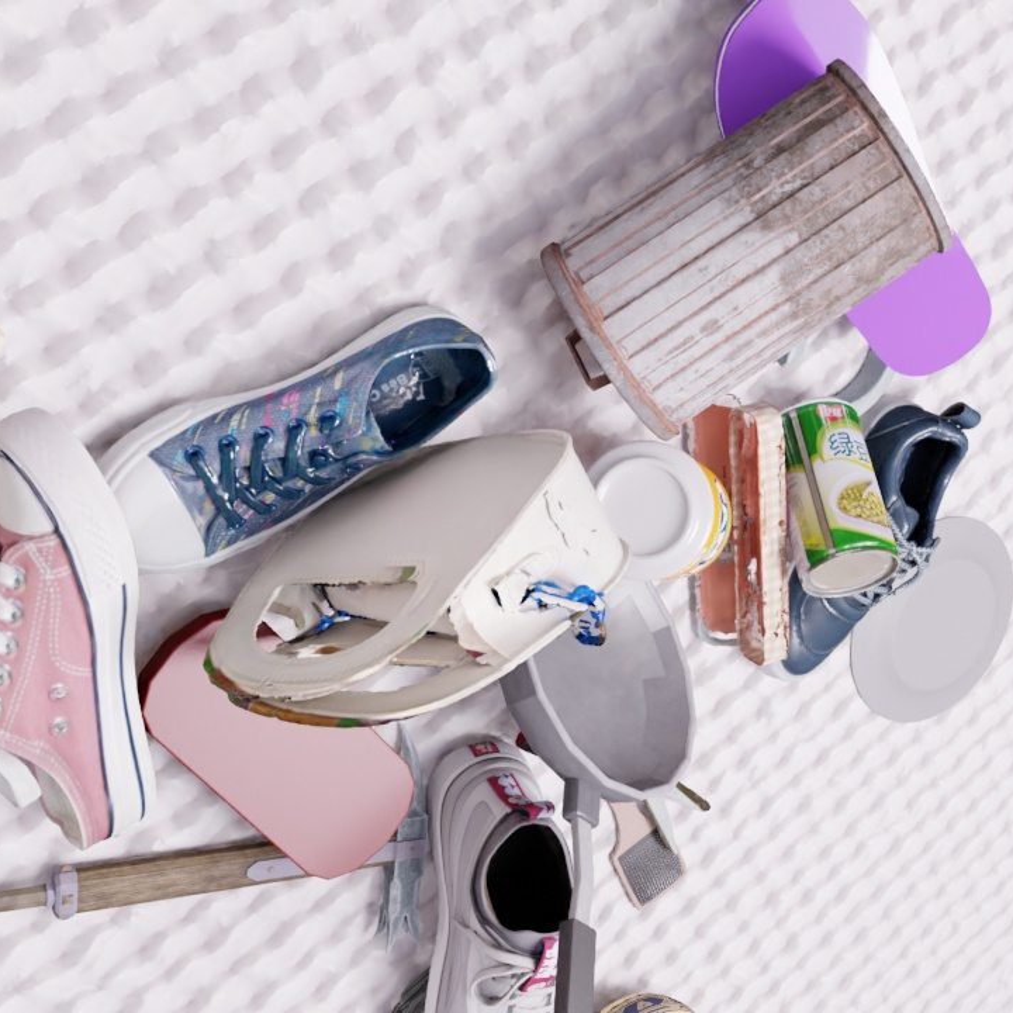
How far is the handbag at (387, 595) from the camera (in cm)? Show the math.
Edges: (206, 671), (604, 508)
Real size across the view: about 22.0 cm
Size in pixels = sqrt((604 - 206)^2 + (671 - 508)^2) = 430 px
Focal length: about 1290 px
Distance from the camera = focal length * real size / size in pixels = 1290 * 22.0 / 430 = 66.0 cm
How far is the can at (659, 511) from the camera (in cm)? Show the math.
Edges: (638, 441), (692, 575)
Real size across the view: about 8.7 cm
Size in pixels = sqrt((692 - 638)^2 + (575 - 441)^2) = 144 px
Distance from the camera = focal length * real size / size in pixels = 1290 * 8.7 / 144 = 77.9 cm
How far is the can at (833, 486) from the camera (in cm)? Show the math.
Edges: (803, 402), (855, 594)
Real size across the view: about 13.3 cm
Size in pixels = sqrt((855 - 803)^2 + (594 - 402)^2) = 199 px
Distance from the camera = focal length * real size / size in pixels = 1290 * 13.3 / 199 = 86.2 cm
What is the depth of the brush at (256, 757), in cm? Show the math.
Edges: (159, 646), (388, 843)
Real size across the view: about 17.1 cm
Size in pixels = sqrt((388 - 159)^2 + (843 - 646)^2) = 302 px
Distance from the camera = focal length * real size / size in pixels = 1290 * 17.1 / 302 = 73.0 cm
